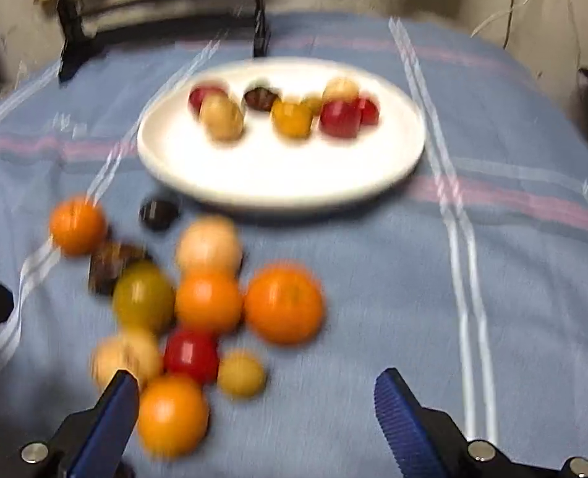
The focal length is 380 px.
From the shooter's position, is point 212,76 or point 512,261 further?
point 212,76

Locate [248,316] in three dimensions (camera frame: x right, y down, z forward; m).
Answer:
(-0.024, 0.042, 0.203)

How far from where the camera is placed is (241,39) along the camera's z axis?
23.38 inches

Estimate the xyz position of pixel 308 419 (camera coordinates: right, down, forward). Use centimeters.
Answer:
(0.9, 9.3, 18.1)

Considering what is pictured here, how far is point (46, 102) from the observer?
1.541 feet

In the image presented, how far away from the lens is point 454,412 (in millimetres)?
179

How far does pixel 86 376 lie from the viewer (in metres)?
0.192

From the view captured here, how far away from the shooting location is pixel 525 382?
187 millimetres

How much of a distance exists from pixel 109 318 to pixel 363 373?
162mm

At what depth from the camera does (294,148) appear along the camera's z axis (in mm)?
342

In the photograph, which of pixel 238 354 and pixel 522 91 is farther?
pixel 522 91

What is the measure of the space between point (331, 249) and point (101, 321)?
16.3cm

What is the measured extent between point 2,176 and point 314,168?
0.342 meters

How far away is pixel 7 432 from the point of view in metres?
0.158

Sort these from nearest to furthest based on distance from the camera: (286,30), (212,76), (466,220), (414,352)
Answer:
1. (414,352)
2. (466,220)
3. (212,76)
4. (286,30)

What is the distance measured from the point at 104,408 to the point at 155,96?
440mm

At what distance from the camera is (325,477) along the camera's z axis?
0.160m
